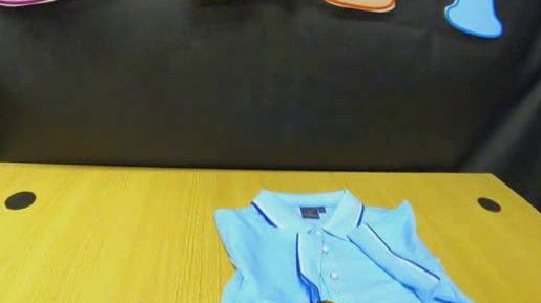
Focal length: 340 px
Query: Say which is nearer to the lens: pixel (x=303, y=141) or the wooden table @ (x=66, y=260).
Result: The wooden table @ (x=66, y=260).
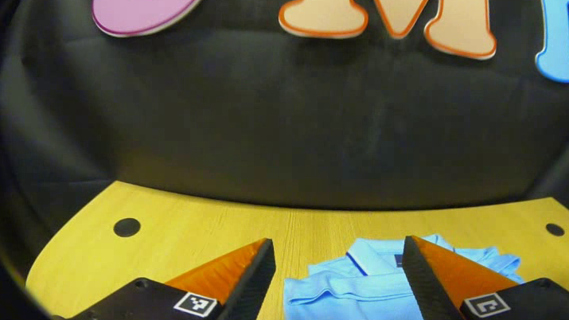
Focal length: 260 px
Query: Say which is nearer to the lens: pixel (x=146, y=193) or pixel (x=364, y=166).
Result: Pixel (x=364, y=166).
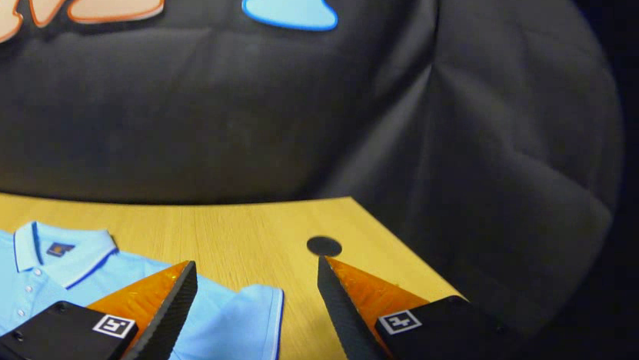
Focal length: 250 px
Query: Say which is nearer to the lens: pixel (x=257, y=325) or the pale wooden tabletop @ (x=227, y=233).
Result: Pixel (x=257, y=325).
